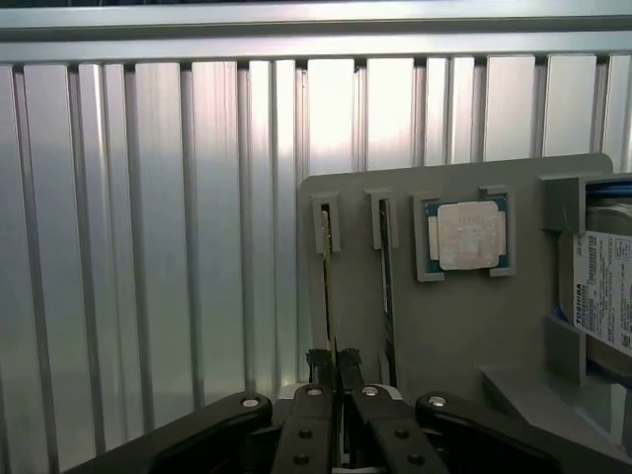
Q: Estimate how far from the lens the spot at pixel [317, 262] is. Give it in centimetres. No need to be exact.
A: 26
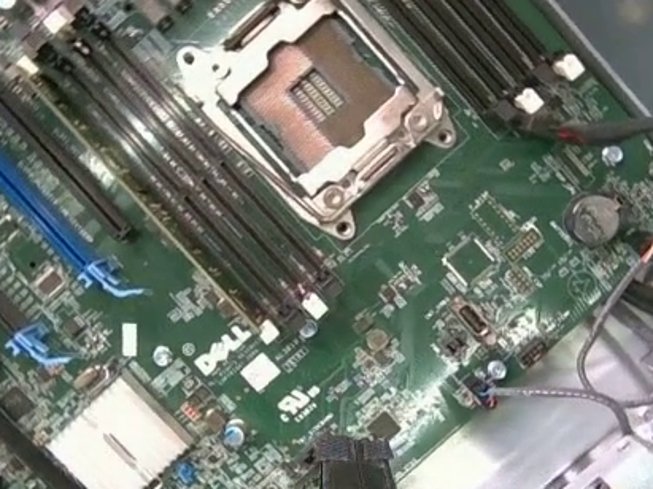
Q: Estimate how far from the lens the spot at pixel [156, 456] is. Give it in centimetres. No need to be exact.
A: 25
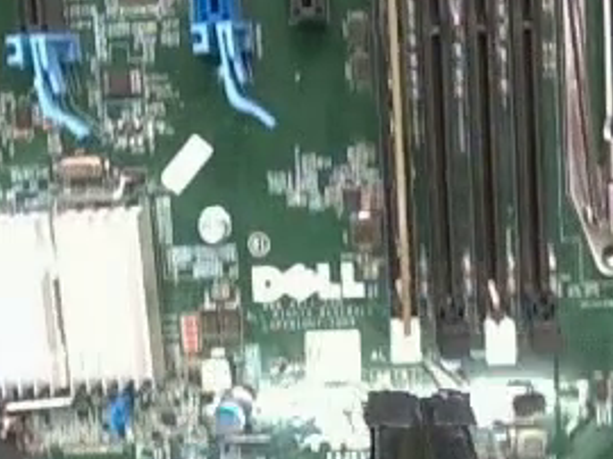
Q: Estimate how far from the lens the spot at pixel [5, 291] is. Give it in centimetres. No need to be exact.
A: 21
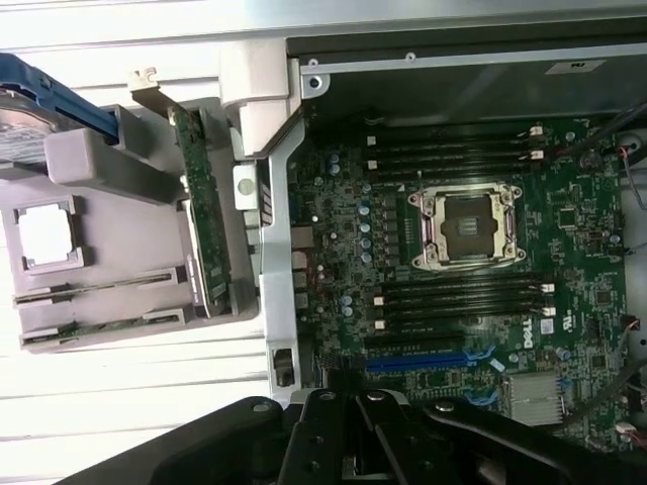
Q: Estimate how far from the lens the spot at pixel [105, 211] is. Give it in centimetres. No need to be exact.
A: 36
